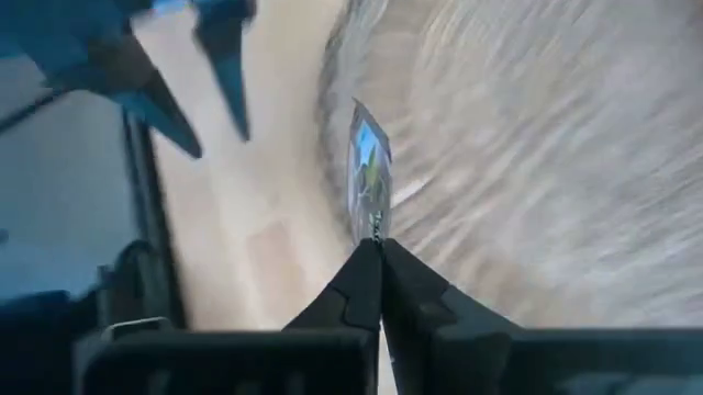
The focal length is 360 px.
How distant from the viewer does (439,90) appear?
21.3cm

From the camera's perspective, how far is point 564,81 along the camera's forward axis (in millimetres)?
193

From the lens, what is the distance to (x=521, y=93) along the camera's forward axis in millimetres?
198

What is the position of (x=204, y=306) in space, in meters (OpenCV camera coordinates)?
(-0.099, 0.073, 0.239)

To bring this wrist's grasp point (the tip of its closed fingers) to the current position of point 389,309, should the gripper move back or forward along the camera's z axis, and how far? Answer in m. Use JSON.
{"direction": "back", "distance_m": 0.019}

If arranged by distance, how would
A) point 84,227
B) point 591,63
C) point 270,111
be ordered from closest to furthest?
point 591,63 → point 270,111 → point 84,227

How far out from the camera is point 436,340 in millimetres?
61

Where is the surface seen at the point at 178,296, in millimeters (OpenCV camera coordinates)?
(-120, 68, 246)

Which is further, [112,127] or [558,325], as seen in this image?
[112,127]

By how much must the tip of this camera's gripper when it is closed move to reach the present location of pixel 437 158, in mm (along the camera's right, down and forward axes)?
(39, -42, 97)

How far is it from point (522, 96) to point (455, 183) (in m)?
0.062

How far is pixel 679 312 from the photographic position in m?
0.159

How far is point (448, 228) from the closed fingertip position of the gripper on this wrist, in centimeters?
9.7

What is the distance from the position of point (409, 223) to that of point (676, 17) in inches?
6.84

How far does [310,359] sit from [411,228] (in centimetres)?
17.2

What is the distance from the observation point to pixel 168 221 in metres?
0.263

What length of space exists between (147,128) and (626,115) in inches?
12.77

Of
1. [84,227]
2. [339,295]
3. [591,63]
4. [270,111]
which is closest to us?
[339,295]

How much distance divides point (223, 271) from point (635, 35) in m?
0.278

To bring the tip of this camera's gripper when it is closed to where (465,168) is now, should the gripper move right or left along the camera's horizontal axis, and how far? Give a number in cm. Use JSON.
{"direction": "right", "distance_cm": 5.3}

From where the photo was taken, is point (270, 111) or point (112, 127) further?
point (112, 127)

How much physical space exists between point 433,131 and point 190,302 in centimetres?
19.6

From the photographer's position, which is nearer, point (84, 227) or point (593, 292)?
point (593, 292)

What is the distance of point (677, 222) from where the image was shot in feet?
0.543

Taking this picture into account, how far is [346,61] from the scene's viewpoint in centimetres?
23.6

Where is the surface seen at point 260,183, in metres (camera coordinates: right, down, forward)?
(-0.062, -0.010, 0.243)

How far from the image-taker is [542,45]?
200 millimetres
